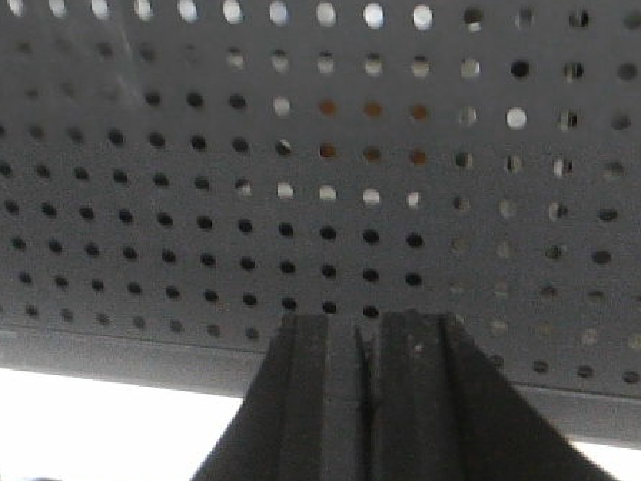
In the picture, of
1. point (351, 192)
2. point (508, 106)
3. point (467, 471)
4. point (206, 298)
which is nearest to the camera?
point (467, 471)

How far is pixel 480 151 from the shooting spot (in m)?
0.23

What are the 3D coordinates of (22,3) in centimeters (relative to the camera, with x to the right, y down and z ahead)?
(-10.2, -8.2, 24.6)

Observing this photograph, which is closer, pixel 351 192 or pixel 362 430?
pixel 362 430

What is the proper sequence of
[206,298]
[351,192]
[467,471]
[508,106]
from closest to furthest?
[467,471]
[508,106]
[351,192]
[206,298]

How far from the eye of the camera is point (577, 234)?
23.7 cm

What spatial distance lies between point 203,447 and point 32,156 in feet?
0.43

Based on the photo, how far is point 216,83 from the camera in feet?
0.80

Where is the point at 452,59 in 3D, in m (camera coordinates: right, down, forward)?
(0.042, -0.058, 0.220)

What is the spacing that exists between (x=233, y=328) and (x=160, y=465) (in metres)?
0.07

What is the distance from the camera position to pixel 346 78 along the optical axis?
0.757ft

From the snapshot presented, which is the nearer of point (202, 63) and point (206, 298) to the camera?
point (202, 63)

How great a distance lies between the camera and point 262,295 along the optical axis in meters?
0.28

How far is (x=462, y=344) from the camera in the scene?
0.10 meters

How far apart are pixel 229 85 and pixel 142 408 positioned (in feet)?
0.46

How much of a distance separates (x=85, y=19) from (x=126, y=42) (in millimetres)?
16

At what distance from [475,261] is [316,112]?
77 millimetres

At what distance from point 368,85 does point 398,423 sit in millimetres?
165

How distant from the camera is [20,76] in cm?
25.9

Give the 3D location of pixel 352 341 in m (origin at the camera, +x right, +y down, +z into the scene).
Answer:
(0.005, 0.014, 0.102)

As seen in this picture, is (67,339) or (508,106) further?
(67,339)

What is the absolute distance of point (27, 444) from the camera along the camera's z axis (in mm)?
315

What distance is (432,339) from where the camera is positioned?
9.9 centimetres
